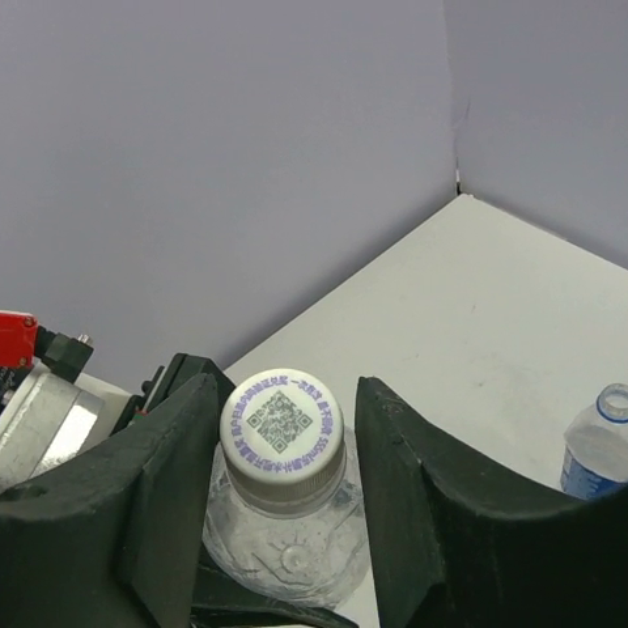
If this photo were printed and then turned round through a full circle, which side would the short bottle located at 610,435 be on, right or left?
Right.
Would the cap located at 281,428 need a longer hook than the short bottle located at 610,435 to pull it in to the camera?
No.
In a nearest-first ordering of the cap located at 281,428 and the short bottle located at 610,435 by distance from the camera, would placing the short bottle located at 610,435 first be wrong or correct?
Wrong.
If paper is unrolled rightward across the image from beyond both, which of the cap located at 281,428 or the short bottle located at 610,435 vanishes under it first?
The cap.
